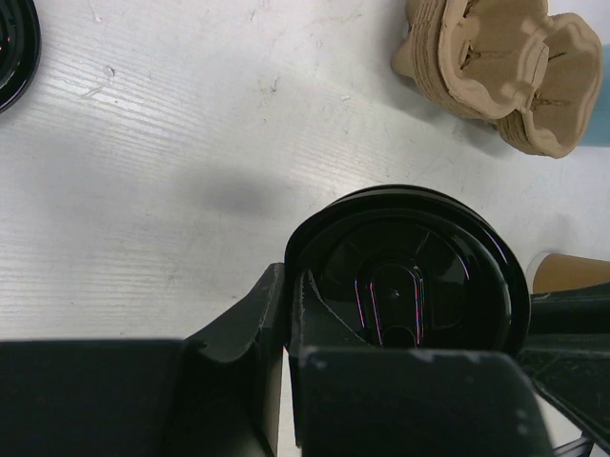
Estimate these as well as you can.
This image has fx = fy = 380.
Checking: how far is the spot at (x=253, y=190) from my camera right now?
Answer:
10.1 inches
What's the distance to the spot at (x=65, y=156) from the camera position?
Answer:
7.7 inches
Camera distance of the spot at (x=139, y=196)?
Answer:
8.6 inches
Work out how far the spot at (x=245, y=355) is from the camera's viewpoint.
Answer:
2.5 inches
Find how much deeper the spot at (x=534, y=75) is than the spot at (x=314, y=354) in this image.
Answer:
9.8 inches
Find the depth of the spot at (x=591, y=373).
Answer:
5.3 inches
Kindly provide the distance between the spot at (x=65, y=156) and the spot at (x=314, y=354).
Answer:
8.4 inches
